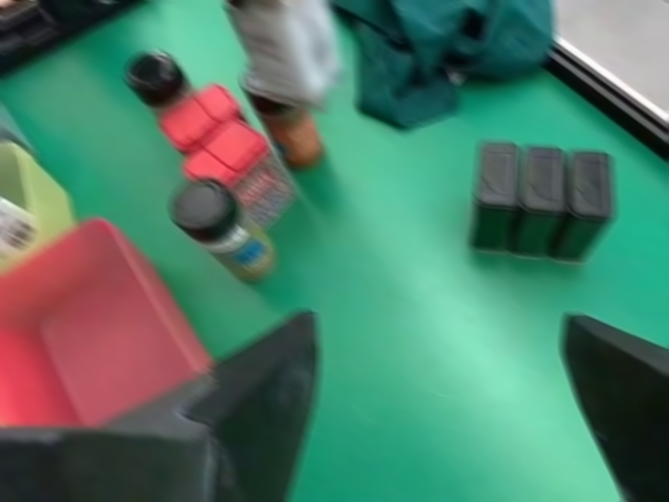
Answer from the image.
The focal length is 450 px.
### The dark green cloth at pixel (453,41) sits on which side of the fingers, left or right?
Right, that's it.

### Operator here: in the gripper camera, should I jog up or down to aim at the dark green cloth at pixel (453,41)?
Up, in the camera frame.

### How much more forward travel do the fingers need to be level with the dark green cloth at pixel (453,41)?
39 centimeters.

